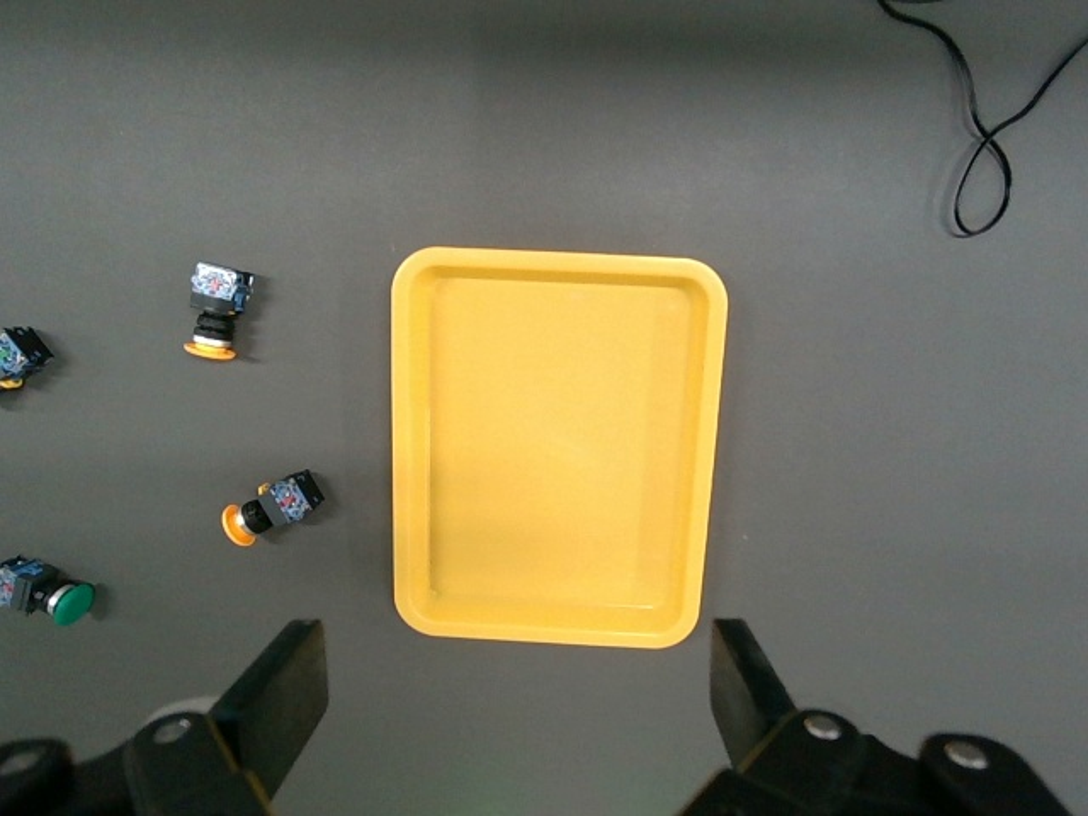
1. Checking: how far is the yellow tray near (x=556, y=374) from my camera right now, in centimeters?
55.7 centimeters from the camera.
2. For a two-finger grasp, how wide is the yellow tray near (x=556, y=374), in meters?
I'd estimate 0.265 meters.
